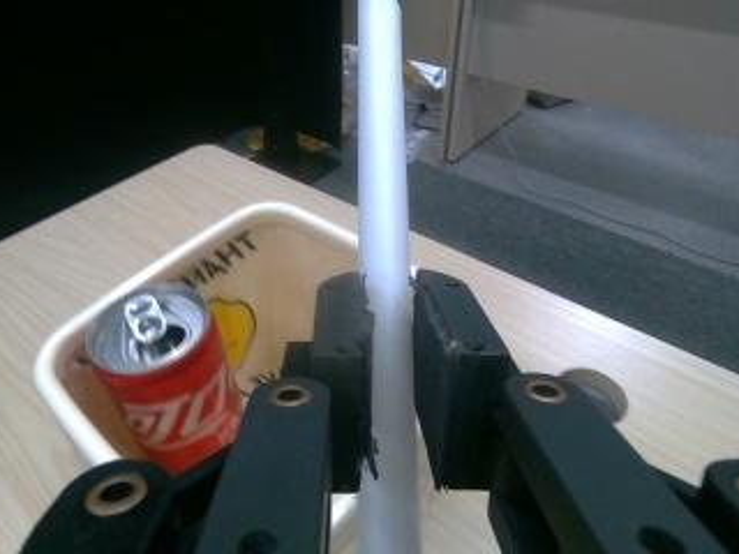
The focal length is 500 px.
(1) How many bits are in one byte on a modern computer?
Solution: Eight bits
(2) Can you tell how far point (416, 174) is from the camera, in metres?
Solution: 1.75
(3) Depth reading at point (437, 49), in metres?
Solution: 1.66
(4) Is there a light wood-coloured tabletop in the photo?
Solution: Yes, there is a light wood-coloured tabletop.
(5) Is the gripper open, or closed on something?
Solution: Closed on a white rod
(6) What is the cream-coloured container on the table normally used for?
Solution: It is normally used for holding or storing small items.
(7) What is the distance between the camera and the can at (167, 377), in metres?
Solution: 0.21
(8) Find which of point (213, 386) and point (647, 28) lies farther from the camera.
Solution: point (647, 28)
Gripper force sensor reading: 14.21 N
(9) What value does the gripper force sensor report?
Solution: 14.21 N
